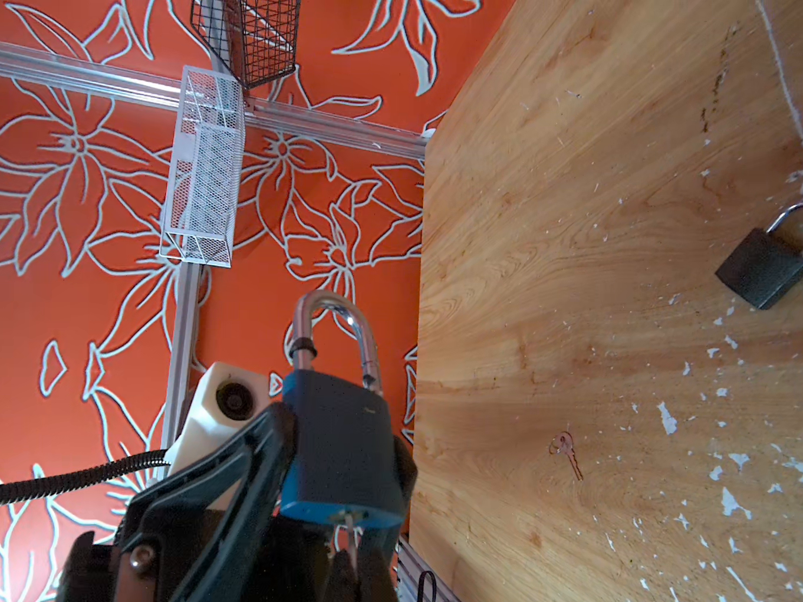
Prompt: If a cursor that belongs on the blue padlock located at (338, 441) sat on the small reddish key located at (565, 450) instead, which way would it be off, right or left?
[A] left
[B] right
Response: B

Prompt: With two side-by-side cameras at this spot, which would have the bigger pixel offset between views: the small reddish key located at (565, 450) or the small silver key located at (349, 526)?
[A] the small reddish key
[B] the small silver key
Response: B

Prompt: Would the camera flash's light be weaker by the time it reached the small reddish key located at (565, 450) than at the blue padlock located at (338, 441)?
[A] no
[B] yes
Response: B

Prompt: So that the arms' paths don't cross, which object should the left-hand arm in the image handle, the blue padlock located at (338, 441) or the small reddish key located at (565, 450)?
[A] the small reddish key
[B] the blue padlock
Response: B

